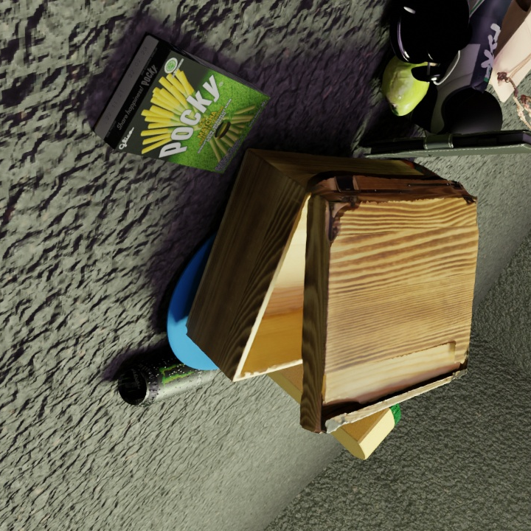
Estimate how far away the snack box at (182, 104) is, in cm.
53.5
